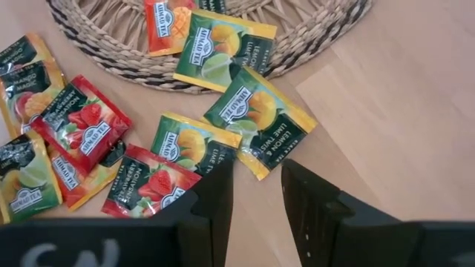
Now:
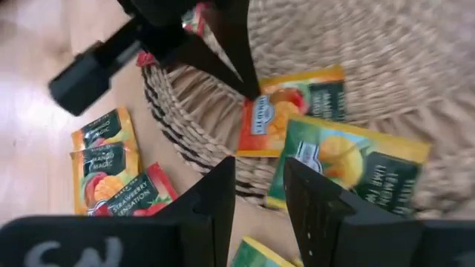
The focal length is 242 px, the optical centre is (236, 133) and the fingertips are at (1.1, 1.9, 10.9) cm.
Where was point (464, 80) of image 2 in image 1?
out of view
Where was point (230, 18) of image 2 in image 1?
out of view
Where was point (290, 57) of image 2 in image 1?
out of view
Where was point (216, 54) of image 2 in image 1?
out of view
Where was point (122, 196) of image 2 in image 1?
[54, 106]
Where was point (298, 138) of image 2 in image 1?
[197, 26]
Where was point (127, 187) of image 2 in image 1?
[57, 99]
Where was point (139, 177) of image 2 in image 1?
[66, 89]
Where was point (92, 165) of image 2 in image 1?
[15, 87]
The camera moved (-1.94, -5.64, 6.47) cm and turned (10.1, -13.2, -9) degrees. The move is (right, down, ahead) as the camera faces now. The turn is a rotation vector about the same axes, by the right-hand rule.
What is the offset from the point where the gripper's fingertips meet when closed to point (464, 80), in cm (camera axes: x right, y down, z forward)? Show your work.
Match in image 1: out of view, so can't triangulate
Depth by eye ~ 15.4 cm
Right of the camera ~ 14.7 cm
Down from the camera ~ -3.4 cm
From the fingertips = (right, down, depth) - fingertips = (14.7, -3.4, 15.4) - (1.1, 1.9, 10.9) = (13.6, -5.3, 4.5) cm
If I closed now, would that point be between the fingertips? no
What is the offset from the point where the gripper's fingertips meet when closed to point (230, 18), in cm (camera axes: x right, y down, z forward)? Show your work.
Match in image 1: out of view, so can't triangulate
Depth by eye ~ 14.2 cm
Right of the camera = (x - centre x) * depth / focal length = (230 - 236) * 14.2 / 242 = -0.4 cm
Down from the camera = (y - centre y) * depth / focal length = (18 - 133) * 14.2 / 242 = -6.7 cm
From the fingertips = (right, down, depth) - fingertips = (-0.4, -6.7, 14.2) - (1.1, 1.9, 10.9) = (-1.5, -8.6, 3.3) cm
If I closed now, would that point be between the fingertips? no
